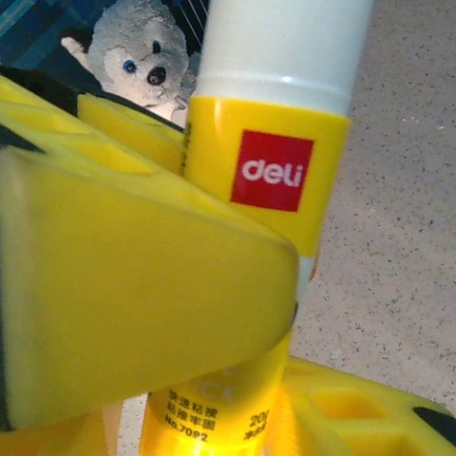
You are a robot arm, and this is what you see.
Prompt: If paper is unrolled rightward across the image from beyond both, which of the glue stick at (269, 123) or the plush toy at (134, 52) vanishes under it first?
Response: The plush toy.

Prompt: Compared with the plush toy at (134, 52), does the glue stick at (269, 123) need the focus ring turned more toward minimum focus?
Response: Yes.

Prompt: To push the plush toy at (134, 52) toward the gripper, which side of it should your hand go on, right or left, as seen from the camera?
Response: Left.

